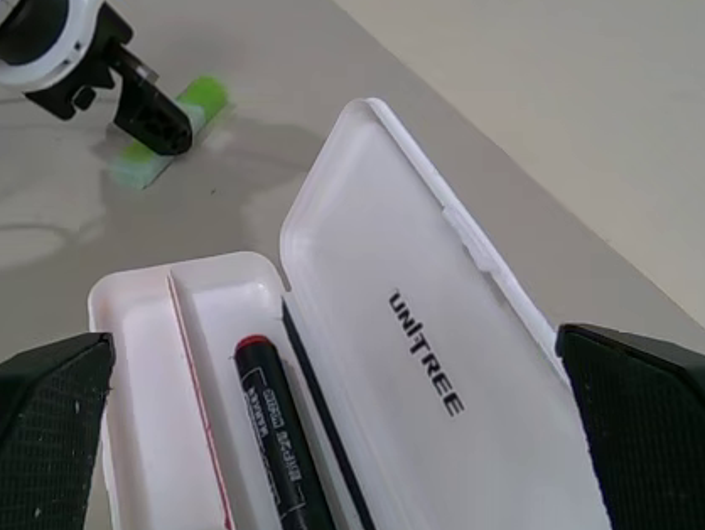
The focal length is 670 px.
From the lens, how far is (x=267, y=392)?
248 mm

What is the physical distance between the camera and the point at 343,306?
10.51 inches

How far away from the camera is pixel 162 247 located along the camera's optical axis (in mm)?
329

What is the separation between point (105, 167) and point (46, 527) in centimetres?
33.2

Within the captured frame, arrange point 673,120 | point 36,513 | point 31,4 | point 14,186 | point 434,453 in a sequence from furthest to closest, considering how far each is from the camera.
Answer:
point 673,120 → point 14,186 → point 31,4 → point 434,453 → point 36,513

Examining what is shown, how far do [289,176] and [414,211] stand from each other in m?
0.159

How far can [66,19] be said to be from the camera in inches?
11.42

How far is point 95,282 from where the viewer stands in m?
0.307

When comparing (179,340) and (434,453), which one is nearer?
(434,453)

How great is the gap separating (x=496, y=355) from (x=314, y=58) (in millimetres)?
348

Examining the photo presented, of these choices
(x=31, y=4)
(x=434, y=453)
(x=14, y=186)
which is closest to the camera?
(x=434, y=453)

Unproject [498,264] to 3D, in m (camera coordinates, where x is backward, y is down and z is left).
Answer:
(-0.191, 0.000, -0.040)

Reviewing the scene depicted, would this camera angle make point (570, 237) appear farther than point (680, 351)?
Yes

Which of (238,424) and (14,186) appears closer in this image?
(238,424)

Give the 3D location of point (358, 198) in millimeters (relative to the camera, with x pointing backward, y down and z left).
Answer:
(-266, -26, -2)

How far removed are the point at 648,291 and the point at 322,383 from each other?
0.175 m

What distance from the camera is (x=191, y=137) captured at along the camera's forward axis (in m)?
0.380

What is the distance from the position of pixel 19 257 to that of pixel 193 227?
87 mm

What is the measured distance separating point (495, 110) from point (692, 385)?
400 mm

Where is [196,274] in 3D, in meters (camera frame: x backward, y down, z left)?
(-0.307, 0.004, 0.073)

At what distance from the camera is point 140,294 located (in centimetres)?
29.9

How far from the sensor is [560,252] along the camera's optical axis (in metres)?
0.353

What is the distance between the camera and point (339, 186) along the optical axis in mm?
278
